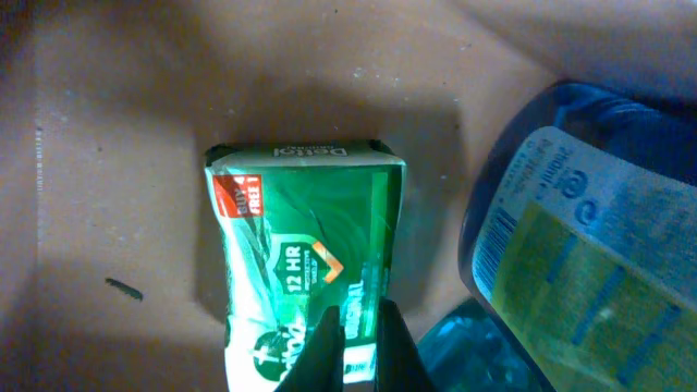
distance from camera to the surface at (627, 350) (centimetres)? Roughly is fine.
7 centimetres
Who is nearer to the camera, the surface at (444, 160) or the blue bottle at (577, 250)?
the blue bottle at (577, 250)
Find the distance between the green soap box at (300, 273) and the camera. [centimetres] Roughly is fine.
10 centimetres
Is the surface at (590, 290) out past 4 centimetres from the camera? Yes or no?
yes
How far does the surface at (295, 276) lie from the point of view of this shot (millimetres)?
100 millimetres
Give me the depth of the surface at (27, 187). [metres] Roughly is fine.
0.11 metres
